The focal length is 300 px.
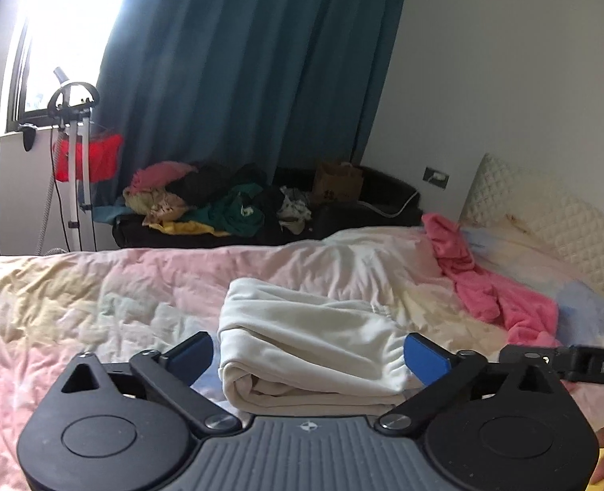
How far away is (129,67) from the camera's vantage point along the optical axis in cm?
111.9

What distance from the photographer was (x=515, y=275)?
86.3 centimetres

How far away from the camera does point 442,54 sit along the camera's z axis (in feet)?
4.668

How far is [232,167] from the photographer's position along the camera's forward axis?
1.672 meters

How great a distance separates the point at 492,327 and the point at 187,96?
1.686m

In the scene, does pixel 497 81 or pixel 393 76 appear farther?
pixel 393 76

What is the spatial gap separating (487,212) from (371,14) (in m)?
1.540

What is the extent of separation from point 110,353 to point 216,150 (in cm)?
140.2

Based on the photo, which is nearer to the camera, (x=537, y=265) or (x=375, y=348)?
(x=375, y=348)

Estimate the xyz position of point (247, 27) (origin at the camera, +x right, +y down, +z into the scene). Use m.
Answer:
(-0.307, -1.202, 1.292)

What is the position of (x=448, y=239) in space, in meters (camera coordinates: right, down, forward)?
(0.499, -0.025, 0.928)

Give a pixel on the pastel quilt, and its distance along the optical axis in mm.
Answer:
(86, 304), 474 mm

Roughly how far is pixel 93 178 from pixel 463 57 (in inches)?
80.28

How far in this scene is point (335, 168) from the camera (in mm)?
1707

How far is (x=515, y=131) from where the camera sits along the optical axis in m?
1.135

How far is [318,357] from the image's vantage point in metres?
0.432

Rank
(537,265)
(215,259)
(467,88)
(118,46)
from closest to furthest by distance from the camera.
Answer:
(215,259)
(537,265)
(118,46)
(467,88)

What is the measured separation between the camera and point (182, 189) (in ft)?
4.281

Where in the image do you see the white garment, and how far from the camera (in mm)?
(306, 340), 437 mm
